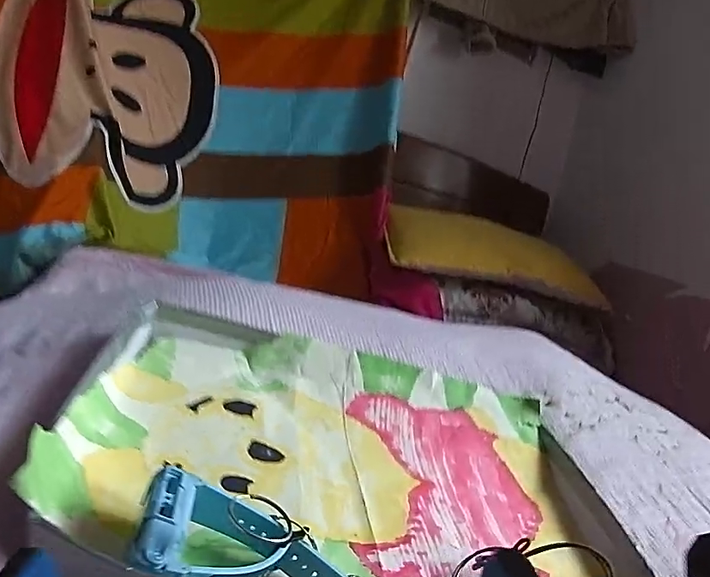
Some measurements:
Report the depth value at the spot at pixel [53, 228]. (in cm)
107.2 centimetres

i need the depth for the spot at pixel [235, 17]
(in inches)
57.3 inches

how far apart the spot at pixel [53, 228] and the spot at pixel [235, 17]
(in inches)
34.0 inches

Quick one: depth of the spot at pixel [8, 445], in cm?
20.5 centimetres

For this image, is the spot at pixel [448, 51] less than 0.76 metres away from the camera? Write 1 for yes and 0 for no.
0

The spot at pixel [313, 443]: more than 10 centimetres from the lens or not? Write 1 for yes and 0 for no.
1

